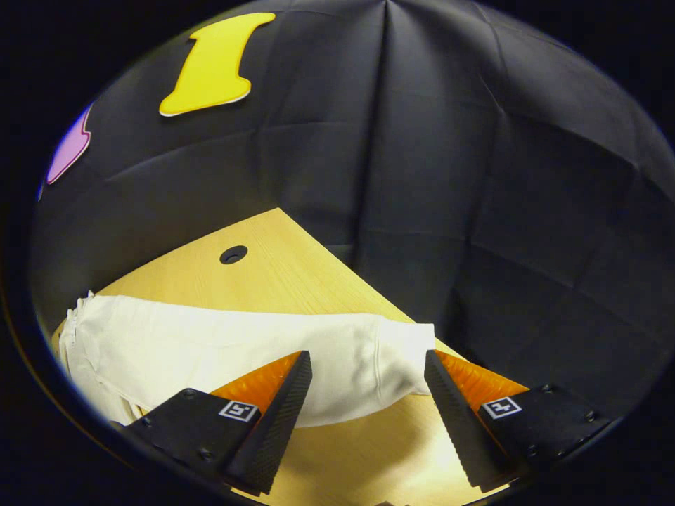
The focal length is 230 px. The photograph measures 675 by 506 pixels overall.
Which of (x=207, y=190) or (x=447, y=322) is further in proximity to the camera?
(x=447, y=322)

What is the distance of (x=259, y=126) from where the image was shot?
1.184ft

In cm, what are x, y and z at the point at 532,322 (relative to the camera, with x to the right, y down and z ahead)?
(46.5, 18.9, 36.6)

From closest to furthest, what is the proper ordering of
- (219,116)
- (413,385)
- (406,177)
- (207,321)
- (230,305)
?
(413,385) < (207,321) < (230,305) < (219,116) < (406,177)

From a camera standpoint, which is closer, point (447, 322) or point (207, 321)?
point (207, 321)

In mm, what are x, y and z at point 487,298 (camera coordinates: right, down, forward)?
(365, 125, 453)

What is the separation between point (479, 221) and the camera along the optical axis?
0.433 m

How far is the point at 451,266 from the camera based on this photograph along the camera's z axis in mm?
511

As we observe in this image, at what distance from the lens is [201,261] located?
1.198 ft

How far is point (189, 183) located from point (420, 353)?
484 millimetres

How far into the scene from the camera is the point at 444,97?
0.332 m

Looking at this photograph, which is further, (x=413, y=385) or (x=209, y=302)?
(x=209, y=302)

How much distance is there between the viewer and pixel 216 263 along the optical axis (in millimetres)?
355

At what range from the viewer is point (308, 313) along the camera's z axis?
0.251 metres

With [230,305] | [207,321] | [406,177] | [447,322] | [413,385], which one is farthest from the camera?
[447,322]

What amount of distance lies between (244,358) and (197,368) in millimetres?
64

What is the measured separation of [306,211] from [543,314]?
0.657 meters

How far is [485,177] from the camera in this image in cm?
38.7

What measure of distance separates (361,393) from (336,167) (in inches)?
19.79

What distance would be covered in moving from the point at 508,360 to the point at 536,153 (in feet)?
1.960

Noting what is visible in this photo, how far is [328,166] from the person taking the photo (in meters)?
0.493

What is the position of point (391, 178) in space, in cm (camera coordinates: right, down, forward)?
(11.9, -19.2, 47.1)
